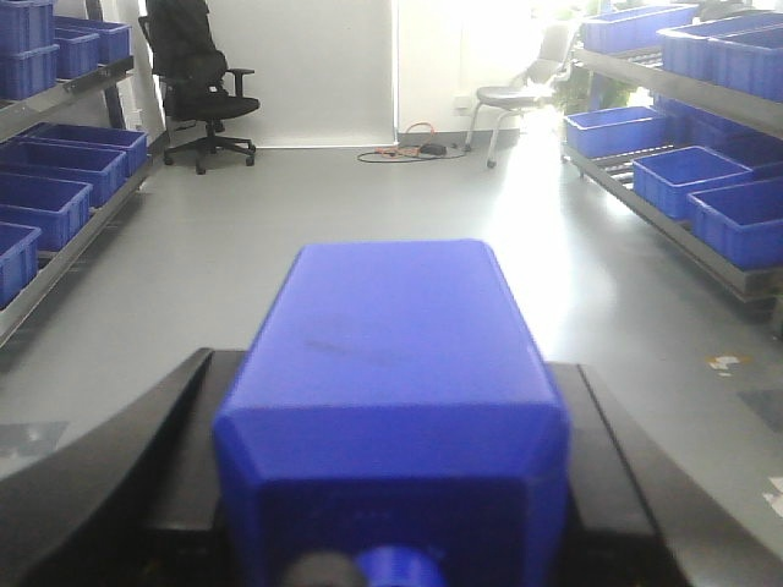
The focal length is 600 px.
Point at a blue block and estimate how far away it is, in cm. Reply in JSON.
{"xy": [392, 368], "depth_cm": 8.1}
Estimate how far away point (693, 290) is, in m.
2.218
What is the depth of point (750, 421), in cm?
159.4
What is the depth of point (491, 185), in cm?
309.2
